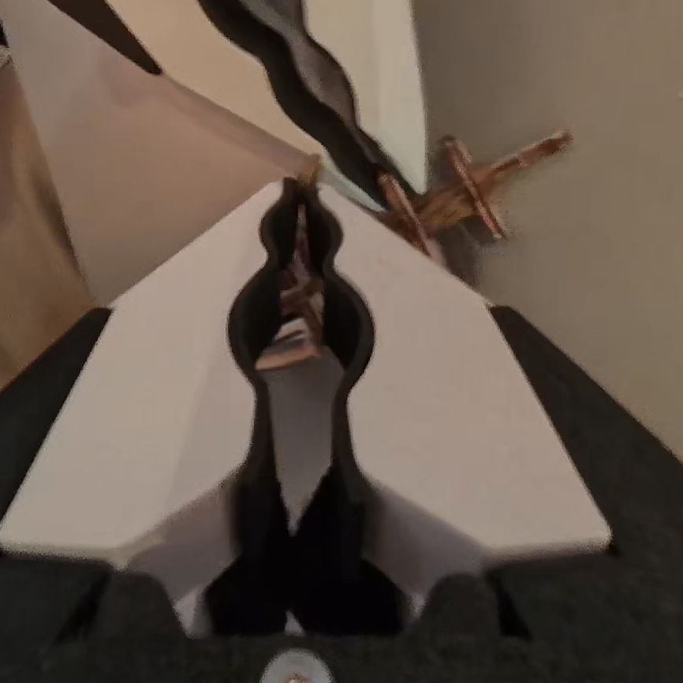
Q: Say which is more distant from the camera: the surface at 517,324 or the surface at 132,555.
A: The surface at 517,324.
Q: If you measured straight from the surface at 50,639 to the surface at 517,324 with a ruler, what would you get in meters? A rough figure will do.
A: About 0.07 m.
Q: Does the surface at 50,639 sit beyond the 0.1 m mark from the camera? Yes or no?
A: No.
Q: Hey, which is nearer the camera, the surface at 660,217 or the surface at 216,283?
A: The surface at 216,283.
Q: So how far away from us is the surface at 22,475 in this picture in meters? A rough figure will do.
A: About 0.07 m.
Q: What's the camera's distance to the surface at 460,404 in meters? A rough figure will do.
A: About 0.08 m.
